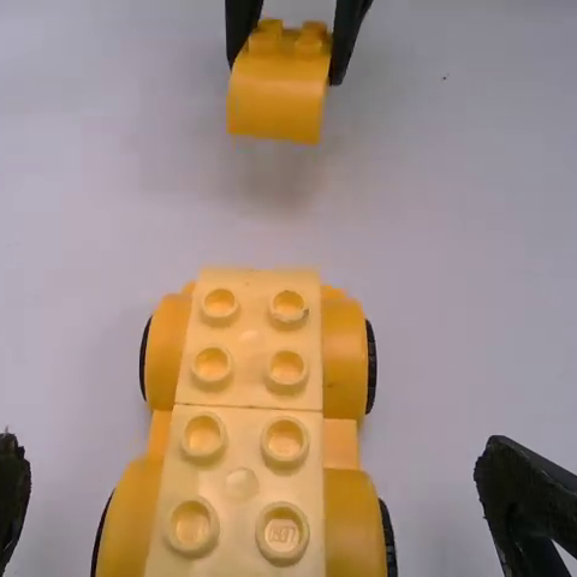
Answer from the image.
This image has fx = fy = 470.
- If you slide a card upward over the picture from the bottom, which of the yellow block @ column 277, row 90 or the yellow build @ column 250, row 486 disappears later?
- The yellow block
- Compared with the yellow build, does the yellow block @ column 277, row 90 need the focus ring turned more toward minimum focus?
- No
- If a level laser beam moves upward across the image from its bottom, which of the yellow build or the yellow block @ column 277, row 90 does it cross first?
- The yellow build
